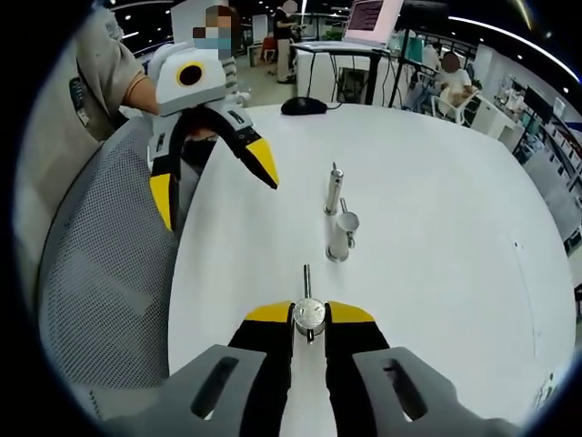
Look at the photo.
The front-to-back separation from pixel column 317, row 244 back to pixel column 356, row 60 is 116.8 centimetres.
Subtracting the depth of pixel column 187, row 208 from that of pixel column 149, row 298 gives -8.7 centimetres.
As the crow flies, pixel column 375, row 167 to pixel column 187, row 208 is 31.0 centimetres.
